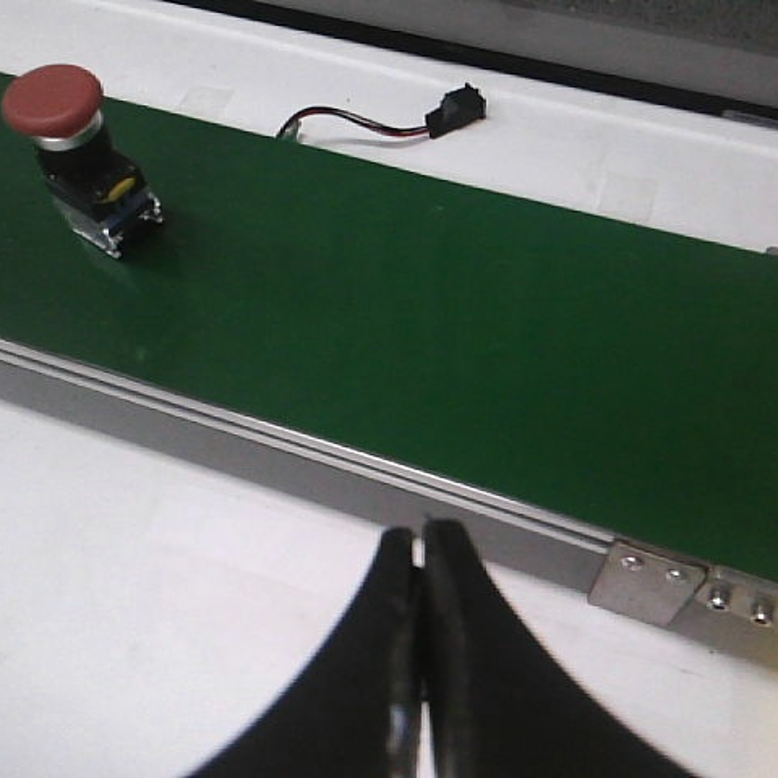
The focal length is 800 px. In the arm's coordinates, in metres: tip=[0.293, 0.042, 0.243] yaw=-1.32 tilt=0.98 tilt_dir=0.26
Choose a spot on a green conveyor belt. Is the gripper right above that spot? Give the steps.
Green conveyor belt: at (718, 404)
Going straight down, the gripper lands at: (442, 776)
Error right in the image ≈ 0.111 m
Error up in the image ≈ 0.127 m
Image right, in the arm's axes = (cos(yaw), sin(yaw)) = (cos(-1.32), sin(-1.32)) = (0.248, -0.969)
Image up, in the arm's axes = (-sin(yaw), cos(yaw)) = (0.969, 0.248)
Move = error right × image right + error up × image up = 0.111 × (0.248, -0.969) + 0.127 × (0.969, 0.248) = (0.151, -0.076) m
New position = tip + move = (0.293, 0.042) + (0.151, -0.076) = (0.444, -0.034) m
Length of the move = √(0.151² + (-0.076)²) = 0.169 m
Lined up (within 0.02 m)? 0.169 ≥ 0.02, so no
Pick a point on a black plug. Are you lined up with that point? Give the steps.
Black plug: at (462, 106)
Going straight down, the gripper lands at: (442, 776)
Error right in the image ≈ 0.023 m
Error up in the image ≈ 0.378 m
Image right, in the arm's axes = (cos(yaw), sin(yaw)) = (cos(-1.32), sin(-1.32)) = (0.248, -0.969)
Image up, in the arm's axes = (-sin(yaw), cos(yaw)) = (0.969, 0.248)
Move = error right × image right + error up × image up = 0.023 × (0.248, -0.969) + 0.378 × (0.969, 0.248) = (0.372, 0.071) m
New position = tip + move = (0.293, 0.042) + (0.372, 0.071) = (0.665, 0.113) m
Length of the move = √(0.372² + 0.071²) = 0.379 m
Lined up (within 0.02 m)? 0.379 ≥ 0.02, so no
